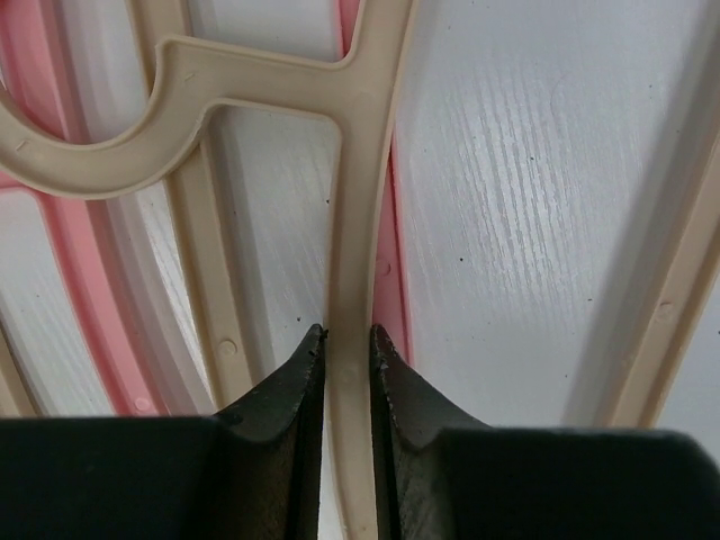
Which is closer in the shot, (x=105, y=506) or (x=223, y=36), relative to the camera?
(x=105, y=506)

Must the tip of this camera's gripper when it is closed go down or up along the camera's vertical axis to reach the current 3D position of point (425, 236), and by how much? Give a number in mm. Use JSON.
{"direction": "up", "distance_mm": 32}

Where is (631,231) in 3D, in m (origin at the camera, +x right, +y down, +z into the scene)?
(0.084, -0.013, 0.134)

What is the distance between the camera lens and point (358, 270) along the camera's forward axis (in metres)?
0.14

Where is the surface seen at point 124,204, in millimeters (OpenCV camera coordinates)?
(-77, -23, 144)

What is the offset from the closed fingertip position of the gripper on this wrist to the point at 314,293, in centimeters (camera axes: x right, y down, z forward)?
(-1.1, -1.4, -0.1)

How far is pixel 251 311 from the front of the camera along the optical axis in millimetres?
151

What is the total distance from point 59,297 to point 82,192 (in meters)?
0.04

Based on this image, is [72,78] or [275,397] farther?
[72,78]

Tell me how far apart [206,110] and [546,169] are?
0.334 feet

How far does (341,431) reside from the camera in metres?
0.15

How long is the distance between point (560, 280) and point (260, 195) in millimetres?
100

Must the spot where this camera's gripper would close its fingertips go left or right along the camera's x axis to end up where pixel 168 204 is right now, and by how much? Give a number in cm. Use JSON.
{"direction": "left", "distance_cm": 5.6}

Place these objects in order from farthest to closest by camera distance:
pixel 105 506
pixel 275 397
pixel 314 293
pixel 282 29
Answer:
pixel 314 293
pixel 282 29
pixel 275 397
pixel 105 506

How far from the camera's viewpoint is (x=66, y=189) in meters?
0.14

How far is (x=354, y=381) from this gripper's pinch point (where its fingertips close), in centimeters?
1.7

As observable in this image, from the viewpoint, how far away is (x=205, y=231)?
0.14m

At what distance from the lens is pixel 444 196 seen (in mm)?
136

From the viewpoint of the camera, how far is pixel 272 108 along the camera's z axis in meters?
0.13

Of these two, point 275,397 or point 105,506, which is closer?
point 105,506

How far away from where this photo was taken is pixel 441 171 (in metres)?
0.13

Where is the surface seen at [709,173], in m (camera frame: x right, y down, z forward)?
(0.103, -0.029, 0.128)

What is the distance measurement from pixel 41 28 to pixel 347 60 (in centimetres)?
9.2

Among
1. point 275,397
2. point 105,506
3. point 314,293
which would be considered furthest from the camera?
point 314,293

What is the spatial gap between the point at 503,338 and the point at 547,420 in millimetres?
36

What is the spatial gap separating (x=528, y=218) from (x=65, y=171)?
143mm

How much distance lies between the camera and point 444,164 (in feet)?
0.44
